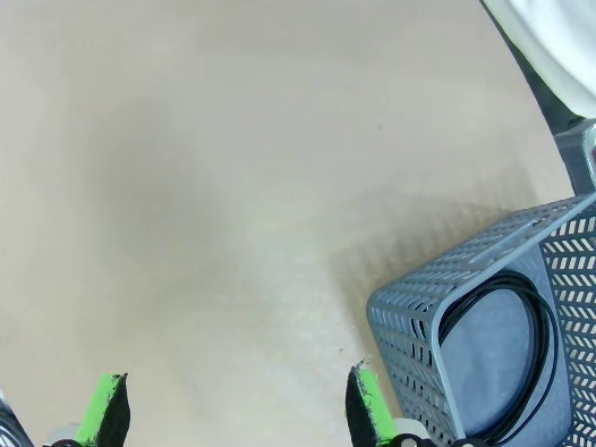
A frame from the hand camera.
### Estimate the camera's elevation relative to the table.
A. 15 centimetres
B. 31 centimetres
B

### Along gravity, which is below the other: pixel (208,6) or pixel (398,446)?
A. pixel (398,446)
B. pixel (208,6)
B

